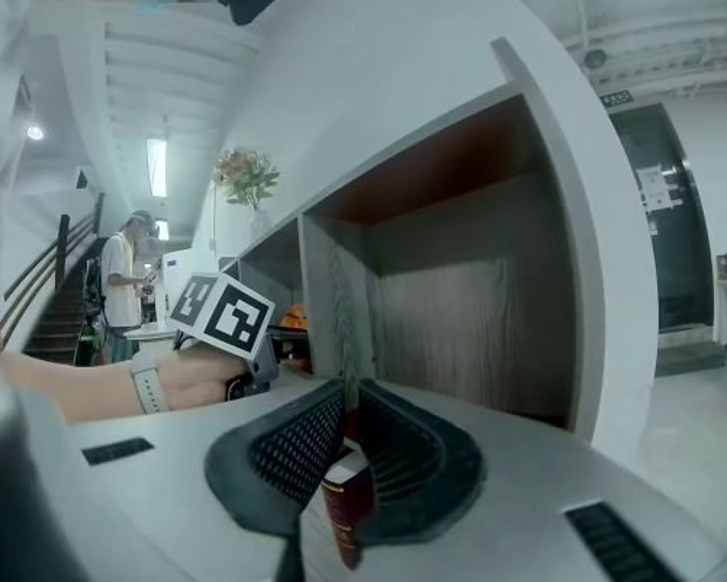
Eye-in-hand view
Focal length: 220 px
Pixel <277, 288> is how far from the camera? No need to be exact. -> 55 cm.
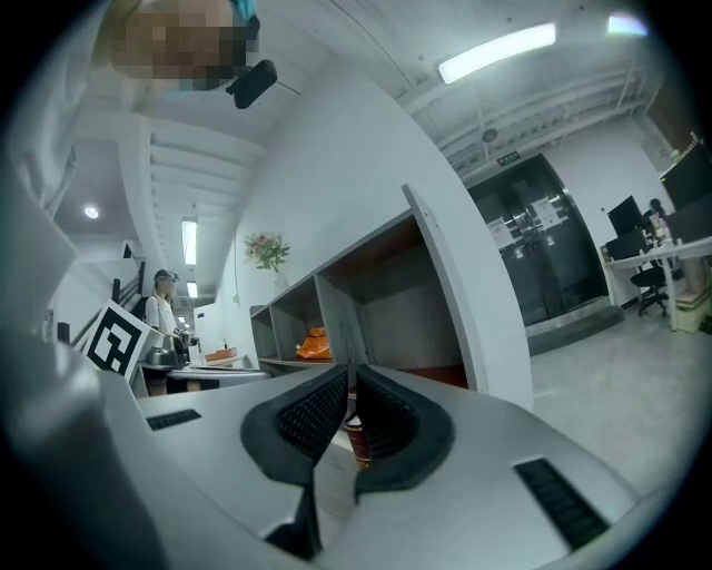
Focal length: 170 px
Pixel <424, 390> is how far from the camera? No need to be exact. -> 7 cm.
